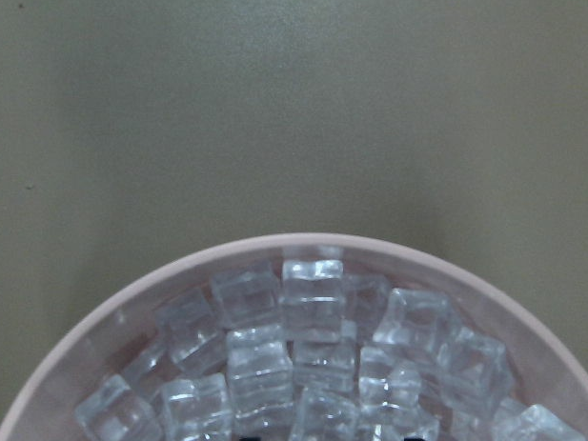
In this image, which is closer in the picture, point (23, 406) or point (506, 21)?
point (23, 406)

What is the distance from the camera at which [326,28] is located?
23.1cm

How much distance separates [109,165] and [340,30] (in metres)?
0.140

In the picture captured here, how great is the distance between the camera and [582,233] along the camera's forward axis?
0.750 ft

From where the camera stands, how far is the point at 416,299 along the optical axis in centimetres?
15.8

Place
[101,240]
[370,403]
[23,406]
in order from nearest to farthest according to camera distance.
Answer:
[23,406] < [370,403] < [101,240]

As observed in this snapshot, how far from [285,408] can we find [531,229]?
6.13 inches

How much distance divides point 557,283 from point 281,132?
0.163 metres

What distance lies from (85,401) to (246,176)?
12.3 centimetres

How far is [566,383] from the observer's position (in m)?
0.136

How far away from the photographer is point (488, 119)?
0.754ft

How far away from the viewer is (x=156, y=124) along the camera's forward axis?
0.230 m

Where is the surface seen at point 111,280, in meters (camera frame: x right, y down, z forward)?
(-0.095, 0.031, 0.228)

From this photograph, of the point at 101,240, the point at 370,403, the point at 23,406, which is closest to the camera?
the point at 23,406

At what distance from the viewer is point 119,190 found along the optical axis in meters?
0.229

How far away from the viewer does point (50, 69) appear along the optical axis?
9.09 inches

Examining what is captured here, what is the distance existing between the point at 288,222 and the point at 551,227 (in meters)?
0.137

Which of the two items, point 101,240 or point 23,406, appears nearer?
point 23,406

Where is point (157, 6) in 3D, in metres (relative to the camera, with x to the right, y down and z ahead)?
(-0.072, -0.113, 0.231)

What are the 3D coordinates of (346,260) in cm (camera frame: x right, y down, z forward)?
(1.8, 1.4, 15.0)

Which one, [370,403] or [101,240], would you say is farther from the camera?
[101,240]

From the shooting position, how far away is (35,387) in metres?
0.129

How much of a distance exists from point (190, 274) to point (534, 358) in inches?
4.52
